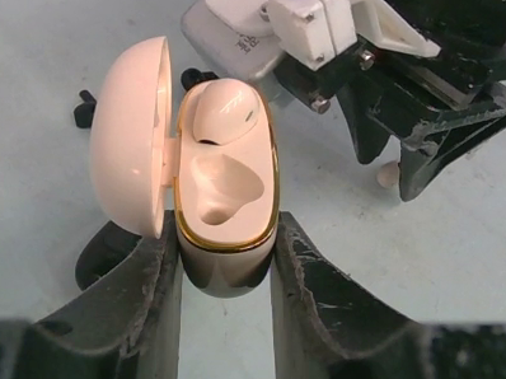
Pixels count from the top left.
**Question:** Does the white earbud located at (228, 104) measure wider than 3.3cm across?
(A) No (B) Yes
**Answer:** (A) No

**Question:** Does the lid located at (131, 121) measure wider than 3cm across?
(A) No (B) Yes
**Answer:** (A) No

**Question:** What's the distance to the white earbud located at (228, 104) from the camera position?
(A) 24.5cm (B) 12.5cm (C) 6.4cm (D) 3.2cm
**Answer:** (B) 12.5cm

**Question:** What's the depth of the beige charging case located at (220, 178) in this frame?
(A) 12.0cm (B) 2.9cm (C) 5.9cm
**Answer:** (A) 12.0cm

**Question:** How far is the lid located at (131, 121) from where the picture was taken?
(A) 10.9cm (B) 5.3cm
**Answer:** (A) 10.9cm

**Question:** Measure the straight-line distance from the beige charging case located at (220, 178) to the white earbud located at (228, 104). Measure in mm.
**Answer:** 17mm

